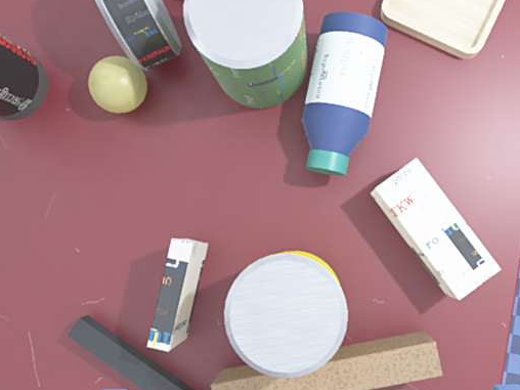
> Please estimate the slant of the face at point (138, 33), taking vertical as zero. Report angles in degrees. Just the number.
42
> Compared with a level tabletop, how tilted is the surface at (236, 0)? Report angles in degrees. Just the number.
0
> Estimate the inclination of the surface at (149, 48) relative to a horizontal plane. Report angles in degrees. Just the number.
69
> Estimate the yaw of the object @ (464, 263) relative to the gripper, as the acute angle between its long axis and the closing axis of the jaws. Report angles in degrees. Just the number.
55
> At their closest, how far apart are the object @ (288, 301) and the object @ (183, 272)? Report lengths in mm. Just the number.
39
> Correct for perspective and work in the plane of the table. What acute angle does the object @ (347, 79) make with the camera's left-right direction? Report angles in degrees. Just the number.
78
